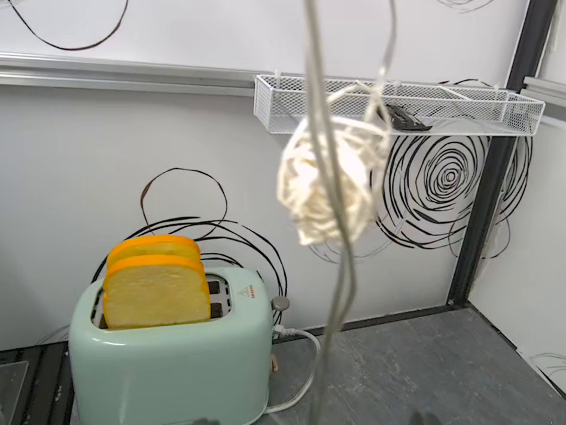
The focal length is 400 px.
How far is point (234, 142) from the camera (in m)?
0.586
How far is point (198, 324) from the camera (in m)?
0.447
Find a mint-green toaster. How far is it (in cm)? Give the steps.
Location: (155, 377)
Edges: (72, 369), (270, 346)
Size in pixels = √((270 - 72)² + (369 - 346)²) = 199 px
Actual size ≈ 21.2 cm
Distance = focal length × actual size / size in pixels = 400 × 21.2 / 199 = 42.6 cm
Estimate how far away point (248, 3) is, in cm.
51.7
